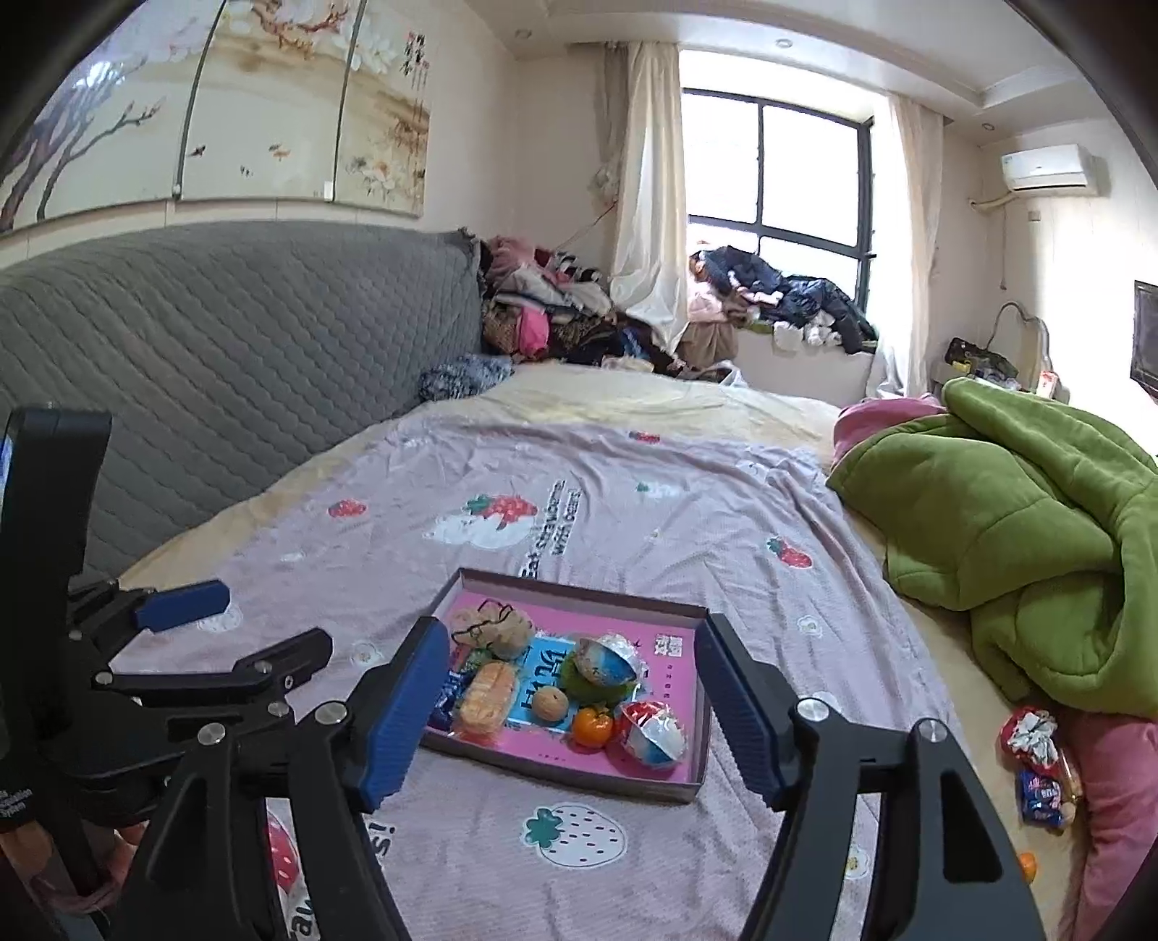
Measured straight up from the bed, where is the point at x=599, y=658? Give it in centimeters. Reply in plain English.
Its height is 5.0 cm.
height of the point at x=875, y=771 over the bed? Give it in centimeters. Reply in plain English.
It's 27.7 cm up.
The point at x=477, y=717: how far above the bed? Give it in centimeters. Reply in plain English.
Its height is 1.8 cm.
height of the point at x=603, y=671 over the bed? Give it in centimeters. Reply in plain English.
Its height is 4.3 cm.
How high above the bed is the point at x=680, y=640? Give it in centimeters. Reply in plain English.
It's 0.0 cm up.
